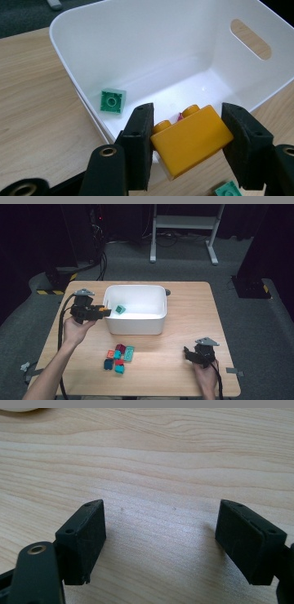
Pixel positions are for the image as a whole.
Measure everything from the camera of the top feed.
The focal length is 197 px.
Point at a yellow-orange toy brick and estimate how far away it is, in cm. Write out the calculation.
Position in the image: (192, 139)
Endpoints: (160, 155), (220, 118)
Span in the image = √((220 - 160)² + (155 - 118)²) = 70 px
Physical span ≈ 3.3 cm
Depth = focal length × physical span / span in the image = 197 × 3.3 / 70 = 9.3 cm
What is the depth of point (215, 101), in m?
0.347
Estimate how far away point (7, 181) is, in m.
0.237
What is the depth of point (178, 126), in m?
0.090
